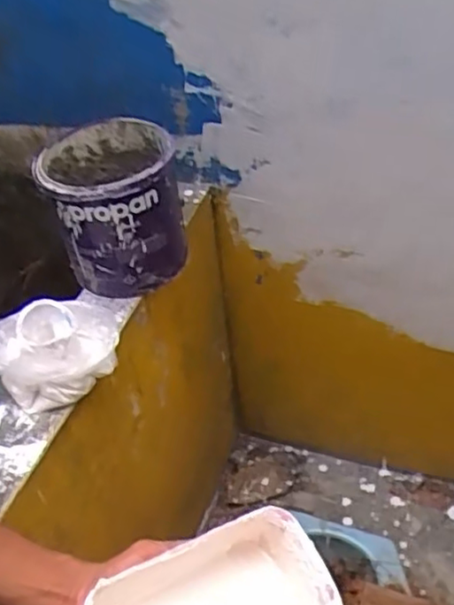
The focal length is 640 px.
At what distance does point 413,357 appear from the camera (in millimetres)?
1245

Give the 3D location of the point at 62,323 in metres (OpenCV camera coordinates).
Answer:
(-0.210, 0.027, 0.815)

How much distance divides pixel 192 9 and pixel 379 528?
1099 millimetres

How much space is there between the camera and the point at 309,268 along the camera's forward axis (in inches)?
46.35

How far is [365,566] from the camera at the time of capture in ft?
4.34

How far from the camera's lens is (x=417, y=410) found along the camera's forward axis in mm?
1329

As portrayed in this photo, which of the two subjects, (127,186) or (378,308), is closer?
(127,186)

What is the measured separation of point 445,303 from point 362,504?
561mm

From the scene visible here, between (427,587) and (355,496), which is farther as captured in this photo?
(355,496)

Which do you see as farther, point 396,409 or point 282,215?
point 396,409

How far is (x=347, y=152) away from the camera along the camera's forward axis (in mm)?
1007

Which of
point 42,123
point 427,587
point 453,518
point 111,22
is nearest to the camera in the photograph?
point 111,22

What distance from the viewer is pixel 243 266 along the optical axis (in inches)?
47.92

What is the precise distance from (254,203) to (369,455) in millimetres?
692

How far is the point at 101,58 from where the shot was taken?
1012 millimetres

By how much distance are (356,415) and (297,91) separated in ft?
2.43

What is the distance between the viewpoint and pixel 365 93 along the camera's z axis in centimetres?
92.8

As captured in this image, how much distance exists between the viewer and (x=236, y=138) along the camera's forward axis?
103.3 cm

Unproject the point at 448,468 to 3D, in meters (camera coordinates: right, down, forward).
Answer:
(0.499, 0.375, 1.444)

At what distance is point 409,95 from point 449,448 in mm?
792

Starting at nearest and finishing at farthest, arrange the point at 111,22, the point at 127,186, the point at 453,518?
the point at 127,186
the point at 111,22
the point at 453,518

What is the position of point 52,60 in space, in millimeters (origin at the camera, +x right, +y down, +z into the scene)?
(-282, -390, 1045)

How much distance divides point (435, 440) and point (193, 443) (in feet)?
1.83
